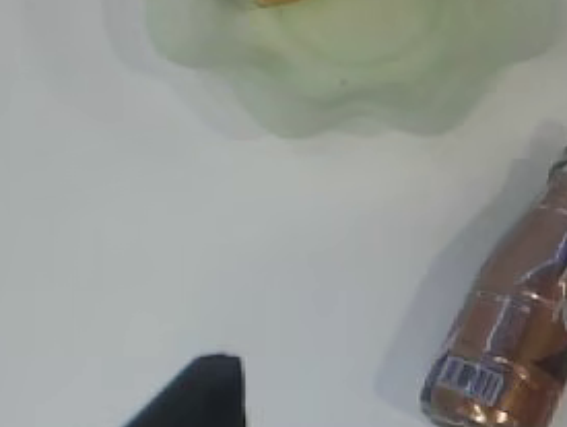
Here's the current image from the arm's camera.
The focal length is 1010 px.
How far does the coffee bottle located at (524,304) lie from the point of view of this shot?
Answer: It's 43.9 centimetres away.
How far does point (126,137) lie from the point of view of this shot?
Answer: It's 54.0 centimetres away.
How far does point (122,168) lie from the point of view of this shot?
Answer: It's 53.6 centimetres away.
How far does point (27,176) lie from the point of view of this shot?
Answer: It's 54.0 centimetres away.
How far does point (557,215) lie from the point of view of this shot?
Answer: It's 46.0 centimetres away.
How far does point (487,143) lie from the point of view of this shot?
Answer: It's 52.0 centimetres away.
